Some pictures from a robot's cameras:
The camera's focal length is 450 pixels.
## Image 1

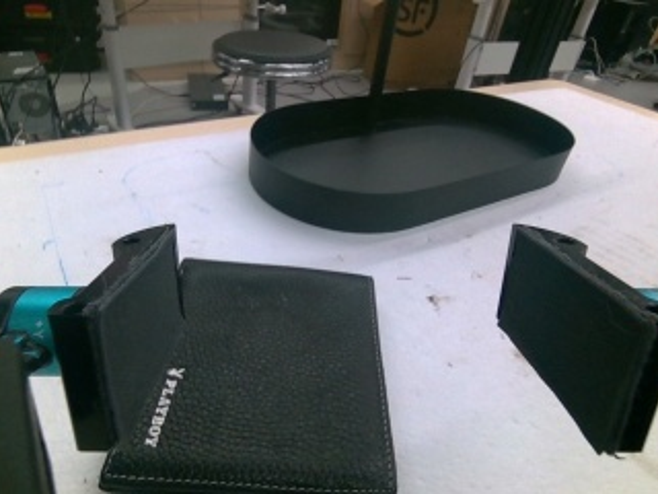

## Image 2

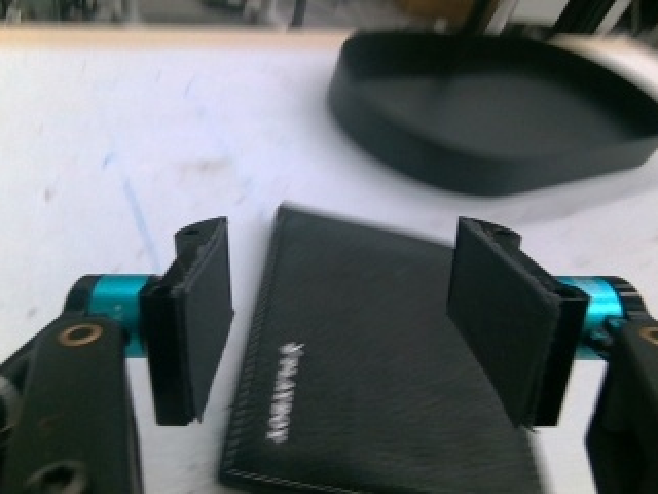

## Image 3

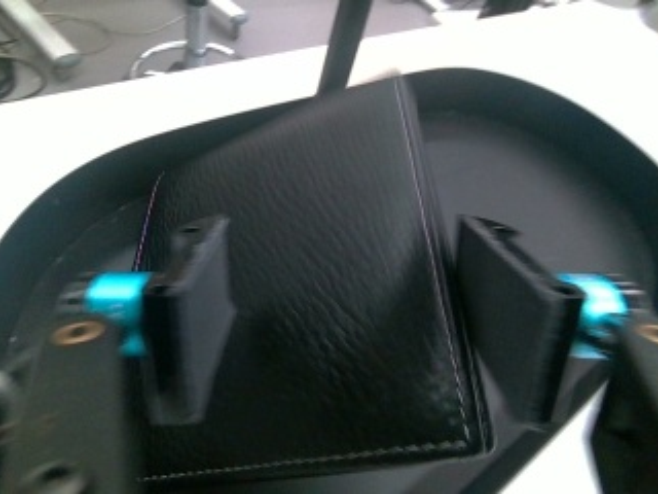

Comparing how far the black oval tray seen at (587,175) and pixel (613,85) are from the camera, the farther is pixel (613,85).
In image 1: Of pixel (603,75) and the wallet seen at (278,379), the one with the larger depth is pixel (603,75).
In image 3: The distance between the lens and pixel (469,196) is 231 mm.
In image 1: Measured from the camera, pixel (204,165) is 342 mm away.
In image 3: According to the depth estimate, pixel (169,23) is 1449 mm from the camera.
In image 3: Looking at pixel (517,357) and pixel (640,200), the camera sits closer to pixel (517,357).
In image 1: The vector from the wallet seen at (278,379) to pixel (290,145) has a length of 242 mm.
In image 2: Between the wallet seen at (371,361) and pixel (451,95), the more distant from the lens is pixel (451,95).
